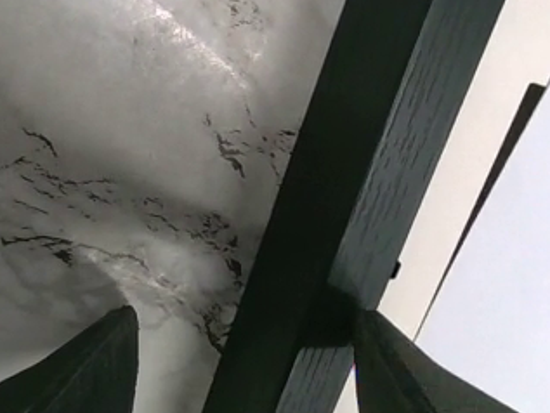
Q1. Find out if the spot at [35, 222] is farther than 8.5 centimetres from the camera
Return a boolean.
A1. True

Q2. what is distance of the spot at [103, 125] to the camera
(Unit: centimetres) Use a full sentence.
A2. In camera coordinates, the spot at [103, 125] has a depth of 13.1 centimetres.

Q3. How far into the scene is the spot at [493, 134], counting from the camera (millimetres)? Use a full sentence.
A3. The range from the camera to the spot at [493, 134] is 178 millimetres.

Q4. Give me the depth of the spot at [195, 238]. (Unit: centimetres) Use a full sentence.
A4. The estimated depth of the spot at [195, 238] from the camera is 15.1 centimetres.

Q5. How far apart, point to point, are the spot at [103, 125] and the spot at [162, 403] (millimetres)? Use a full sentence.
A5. The actual distance between the spot at [103, 125] and the spot at [162, 403] is close to 73 millimetres.

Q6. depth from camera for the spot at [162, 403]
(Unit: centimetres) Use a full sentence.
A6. The distance from the camera to the spot at [162, 403] is 16.6 centimetres.

